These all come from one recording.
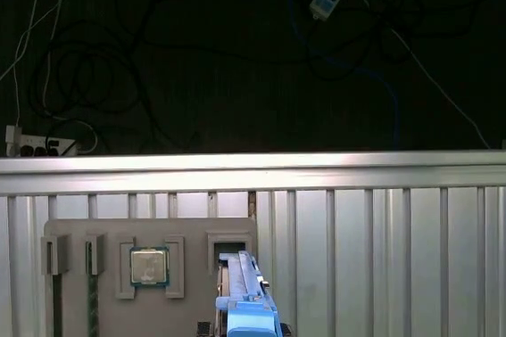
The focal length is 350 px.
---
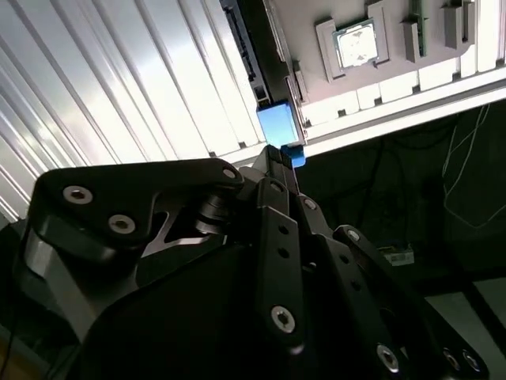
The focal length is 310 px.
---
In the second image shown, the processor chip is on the right.
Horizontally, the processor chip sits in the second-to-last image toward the left.
